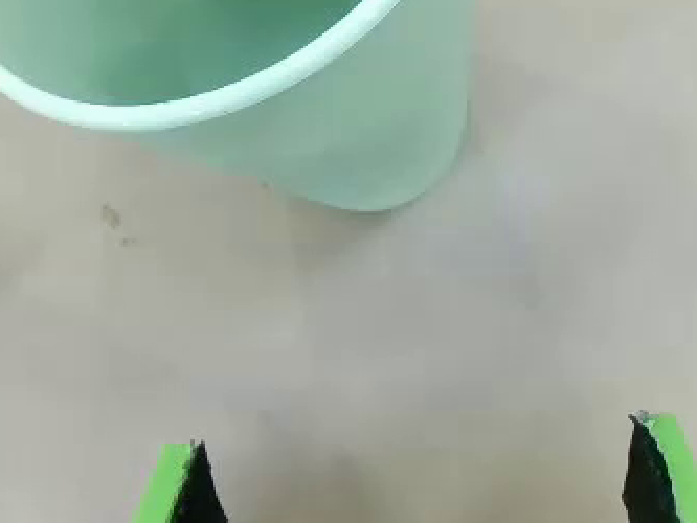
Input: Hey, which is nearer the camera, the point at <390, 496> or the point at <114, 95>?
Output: The point at <114, 95>
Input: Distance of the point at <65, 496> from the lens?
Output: 26.9 centimeters
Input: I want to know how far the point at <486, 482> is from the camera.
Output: 24.0 centimeters
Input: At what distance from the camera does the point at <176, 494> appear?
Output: 11.9 centimeters
